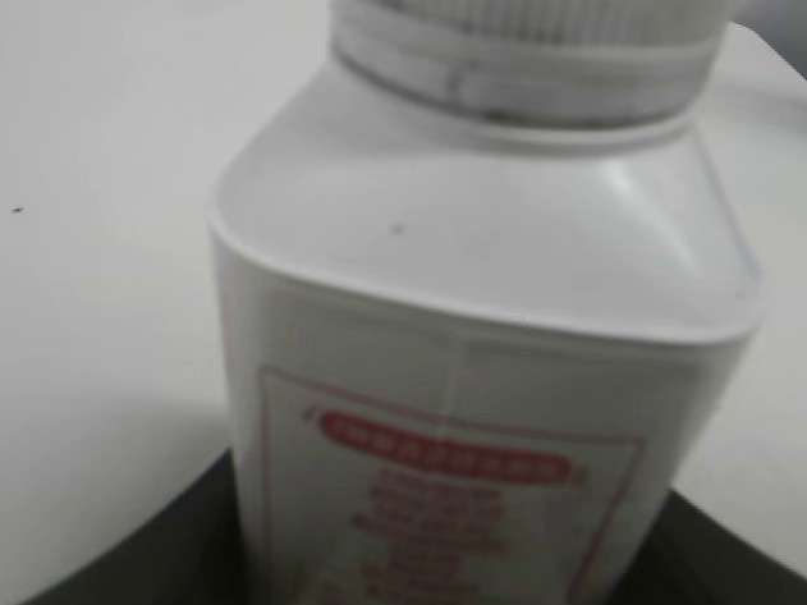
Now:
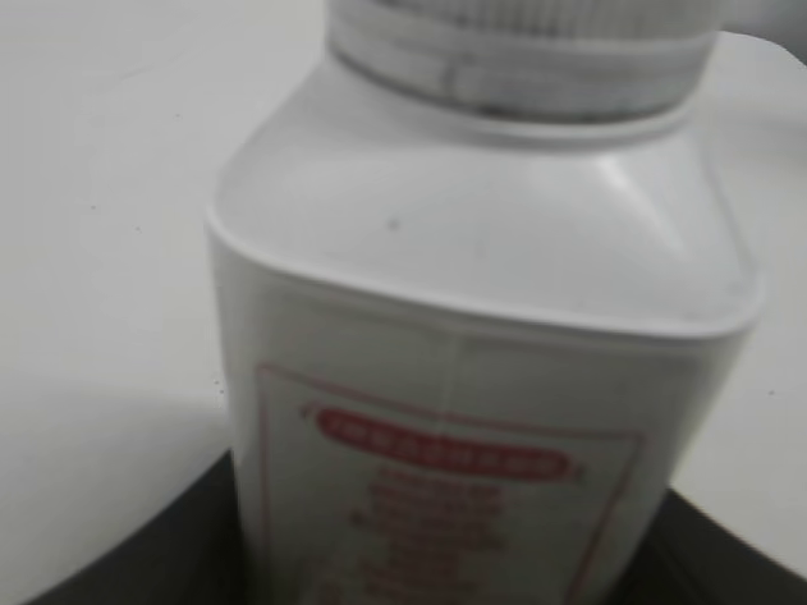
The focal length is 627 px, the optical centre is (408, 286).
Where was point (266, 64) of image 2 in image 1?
out of view
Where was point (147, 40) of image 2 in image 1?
out of view
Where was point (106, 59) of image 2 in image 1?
out of view
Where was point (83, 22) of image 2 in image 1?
out of view
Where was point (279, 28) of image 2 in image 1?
out of view
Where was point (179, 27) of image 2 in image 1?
out of view
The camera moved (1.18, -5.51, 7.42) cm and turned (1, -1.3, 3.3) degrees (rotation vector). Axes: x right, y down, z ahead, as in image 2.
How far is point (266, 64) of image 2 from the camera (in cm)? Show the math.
Match in image 1: out of view, so can't triangulate
Depth by eye ≈ 31.9 cm
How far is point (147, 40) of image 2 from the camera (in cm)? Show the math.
Match in image 1: out of view, so can't triangulate
Depth by eye ≈ 32.6 cm
